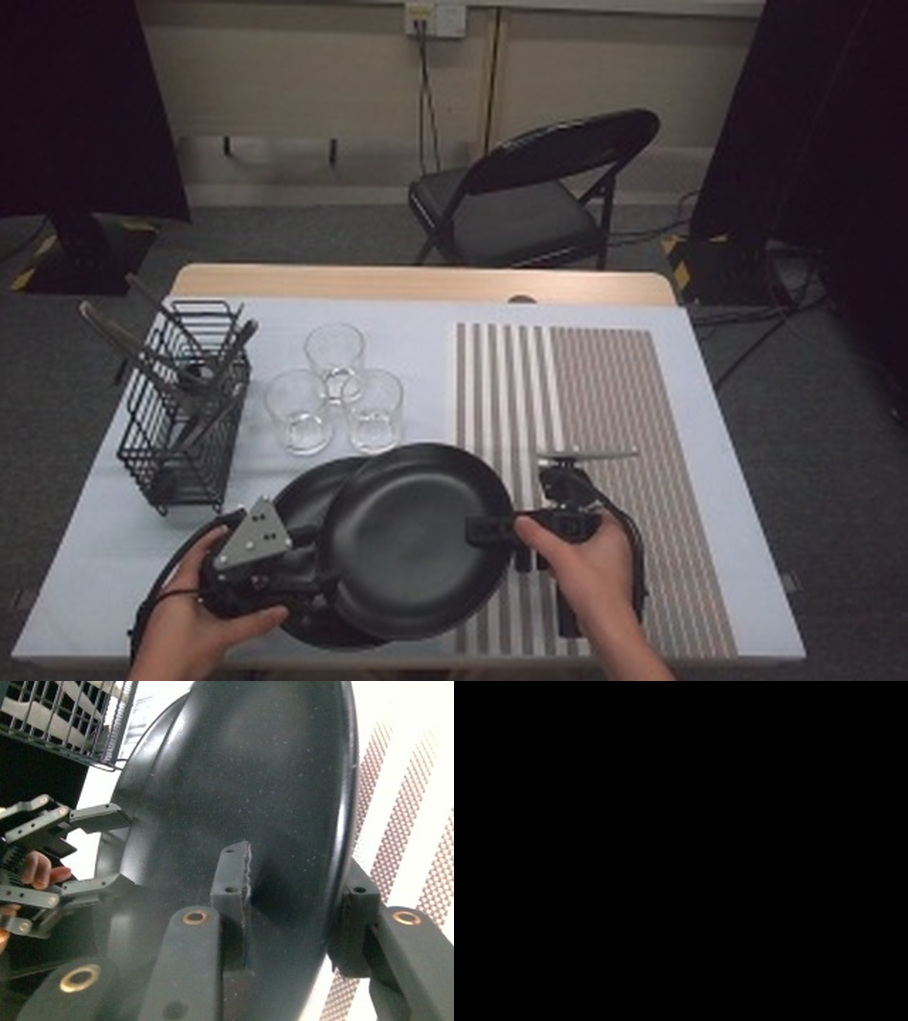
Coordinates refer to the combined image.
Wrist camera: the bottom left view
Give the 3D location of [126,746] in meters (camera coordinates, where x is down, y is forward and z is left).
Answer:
(-0.125, 0.378, 0.118)

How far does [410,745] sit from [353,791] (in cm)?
8.8

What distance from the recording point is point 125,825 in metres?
0.249

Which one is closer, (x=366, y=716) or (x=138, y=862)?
(x=366, y=716)

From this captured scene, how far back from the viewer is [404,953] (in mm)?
55

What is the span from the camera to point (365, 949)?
0.236 ft

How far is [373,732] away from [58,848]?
0.246 m

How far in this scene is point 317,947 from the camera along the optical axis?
0.072m

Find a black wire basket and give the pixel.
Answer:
(46,715)

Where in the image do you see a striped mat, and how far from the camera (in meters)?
[453, 823], 0.113 meters

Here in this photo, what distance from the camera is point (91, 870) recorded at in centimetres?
39.7

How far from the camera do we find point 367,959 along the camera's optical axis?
7.2 centimetres

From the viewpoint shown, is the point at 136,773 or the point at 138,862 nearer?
the point at 138,862

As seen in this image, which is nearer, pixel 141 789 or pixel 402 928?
pixel 402 928

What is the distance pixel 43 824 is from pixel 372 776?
22.6 centimetres

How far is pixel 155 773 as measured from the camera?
0.242 m

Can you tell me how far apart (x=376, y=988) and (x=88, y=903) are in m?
0.196

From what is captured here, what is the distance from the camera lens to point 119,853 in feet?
0.864

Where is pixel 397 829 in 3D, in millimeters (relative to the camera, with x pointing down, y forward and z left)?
(-10, 129, -75)
